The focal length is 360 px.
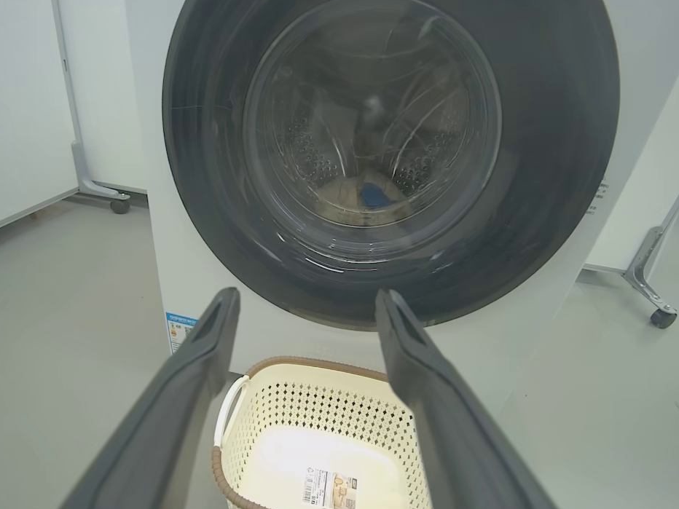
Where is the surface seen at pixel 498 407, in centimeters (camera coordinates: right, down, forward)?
(25.8, 25.0, 60.6)

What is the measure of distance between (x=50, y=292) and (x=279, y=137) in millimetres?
778

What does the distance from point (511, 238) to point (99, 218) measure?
132.6cm

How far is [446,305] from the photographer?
0.465 m

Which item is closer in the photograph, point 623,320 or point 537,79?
point 537,79

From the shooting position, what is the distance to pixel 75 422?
55.3 centimetres

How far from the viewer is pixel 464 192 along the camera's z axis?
1.468 ft

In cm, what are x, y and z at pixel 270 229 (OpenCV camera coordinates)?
(-9.6, -3.5, 48.4)

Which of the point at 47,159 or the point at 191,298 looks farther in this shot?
the point at 47,159

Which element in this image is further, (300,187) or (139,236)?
(139,236)

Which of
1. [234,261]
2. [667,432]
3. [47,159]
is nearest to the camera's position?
[234,261]

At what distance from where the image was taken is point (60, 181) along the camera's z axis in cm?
111.0

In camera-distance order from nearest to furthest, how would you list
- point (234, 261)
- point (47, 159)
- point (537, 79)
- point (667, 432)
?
point (537, 79), point (234, 261), point (667, 432), point (47, 159)

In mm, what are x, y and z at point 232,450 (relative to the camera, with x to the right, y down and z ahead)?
(-142, 259, 459)

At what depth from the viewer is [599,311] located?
1.100 meters

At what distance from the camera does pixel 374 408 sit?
576mm

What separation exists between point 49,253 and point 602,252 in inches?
66.62

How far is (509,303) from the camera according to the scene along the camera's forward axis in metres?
0.506

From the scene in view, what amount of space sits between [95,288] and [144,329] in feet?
0.758

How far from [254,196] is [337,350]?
28.7cm

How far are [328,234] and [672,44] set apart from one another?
418 millimetres

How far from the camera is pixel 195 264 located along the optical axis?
546mm

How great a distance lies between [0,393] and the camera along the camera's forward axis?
0.569 m
